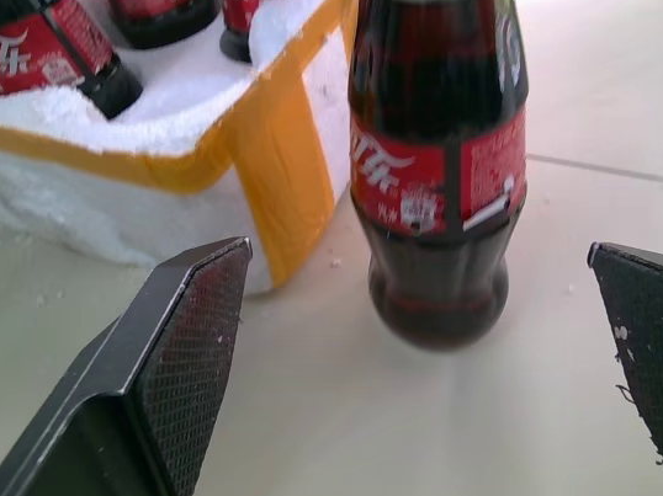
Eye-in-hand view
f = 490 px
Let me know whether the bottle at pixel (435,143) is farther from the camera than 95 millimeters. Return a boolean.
True

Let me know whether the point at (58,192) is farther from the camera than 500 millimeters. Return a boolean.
False

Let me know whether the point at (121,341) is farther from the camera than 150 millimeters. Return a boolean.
False

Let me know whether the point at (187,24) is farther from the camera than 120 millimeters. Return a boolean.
True

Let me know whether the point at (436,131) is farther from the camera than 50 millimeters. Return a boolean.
True

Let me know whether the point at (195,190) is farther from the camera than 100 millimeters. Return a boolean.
True

